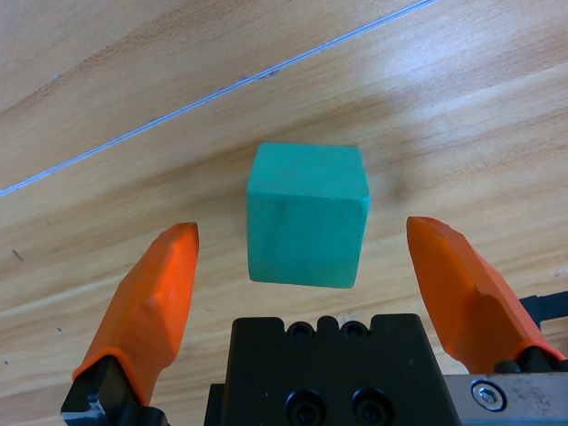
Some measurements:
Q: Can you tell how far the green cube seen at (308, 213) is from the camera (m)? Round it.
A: 0.12 m
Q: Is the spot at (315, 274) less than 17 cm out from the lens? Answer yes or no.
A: Yes
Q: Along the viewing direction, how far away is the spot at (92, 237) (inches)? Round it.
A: 7 in
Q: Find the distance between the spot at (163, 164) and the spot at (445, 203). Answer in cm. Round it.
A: 13 cm
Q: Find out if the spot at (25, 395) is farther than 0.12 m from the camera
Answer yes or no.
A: Yes
